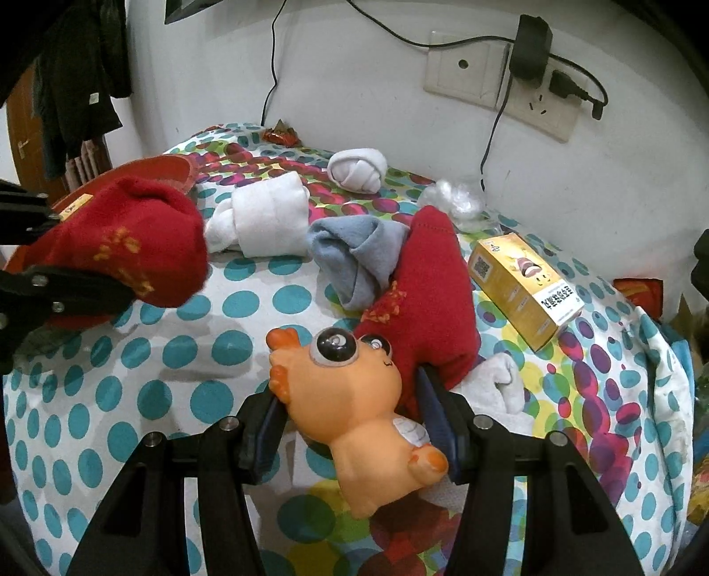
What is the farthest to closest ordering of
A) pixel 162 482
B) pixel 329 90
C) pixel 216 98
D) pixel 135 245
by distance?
pixel 216 98
pixel 329 90
pixel 135 245
pixel 162 482

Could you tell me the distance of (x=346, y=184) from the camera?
250mm

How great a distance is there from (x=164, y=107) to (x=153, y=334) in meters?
0.874

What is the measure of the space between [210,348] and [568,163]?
34.7cm

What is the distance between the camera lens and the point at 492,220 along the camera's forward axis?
0.237m

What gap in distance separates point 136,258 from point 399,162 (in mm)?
319

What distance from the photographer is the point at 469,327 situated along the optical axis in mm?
101

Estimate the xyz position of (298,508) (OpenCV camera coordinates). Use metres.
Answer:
(-0.023, 0.089, 0.090)

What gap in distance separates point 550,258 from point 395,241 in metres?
0.210

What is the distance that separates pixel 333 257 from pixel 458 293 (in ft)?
0.194

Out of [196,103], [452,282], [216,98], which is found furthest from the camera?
[196,103]

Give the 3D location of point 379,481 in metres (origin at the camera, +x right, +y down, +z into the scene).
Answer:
(0.008, 0.054, 0.068)

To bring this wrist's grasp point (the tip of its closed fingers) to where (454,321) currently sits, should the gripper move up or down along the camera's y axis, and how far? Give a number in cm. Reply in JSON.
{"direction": "up", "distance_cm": 2.8}

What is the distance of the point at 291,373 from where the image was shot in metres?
0.089

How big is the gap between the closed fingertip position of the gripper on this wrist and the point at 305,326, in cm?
4.4

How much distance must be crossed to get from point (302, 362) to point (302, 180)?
0.819 ft

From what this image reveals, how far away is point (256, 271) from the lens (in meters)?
0.181

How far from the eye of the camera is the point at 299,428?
8.8 centimetres

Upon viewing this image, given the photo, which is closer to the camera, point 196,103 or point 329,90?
point 329,90

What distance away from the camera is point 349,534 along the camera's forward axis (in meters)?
0.083

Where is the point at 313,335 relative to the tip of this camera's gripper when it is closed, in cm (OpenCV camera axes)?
(-2.4, -1.7, 2.1)

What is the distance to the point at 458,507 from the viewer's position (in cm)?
8.0

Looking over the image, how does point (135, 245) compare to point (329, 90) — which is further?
point (329, 90)

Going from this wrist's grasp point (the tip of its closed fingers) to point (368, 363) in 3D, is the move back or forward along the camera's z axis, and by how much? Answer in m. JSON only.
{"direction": "back", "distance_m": 0.039}

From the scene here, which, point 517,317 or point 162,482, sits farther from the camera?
point 517,317

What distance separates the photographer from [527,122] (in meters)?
0.187

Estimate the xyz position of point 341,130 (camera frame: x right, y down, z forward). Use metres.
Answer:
(-0.017, -0.236, 0.327)
